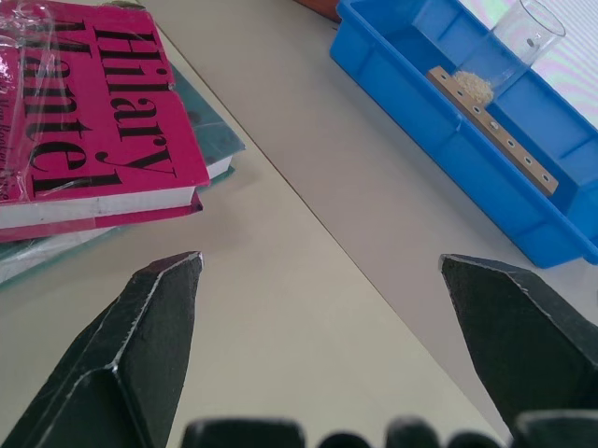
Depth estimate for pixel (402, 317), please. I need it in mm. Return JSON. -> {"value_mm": 291}
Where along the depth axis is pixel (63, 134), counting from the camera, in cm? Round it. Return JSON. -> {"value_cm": 19}
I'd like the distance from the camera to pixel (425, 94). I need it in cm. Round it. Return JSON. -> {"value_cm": 38}
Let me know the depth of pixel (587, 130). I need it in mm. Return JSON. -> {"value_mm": 476}
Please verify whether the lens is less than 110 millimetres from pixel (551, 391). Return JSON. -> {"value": true}
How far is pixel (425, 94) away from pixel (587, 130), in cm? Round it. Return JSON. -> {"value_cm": 27}
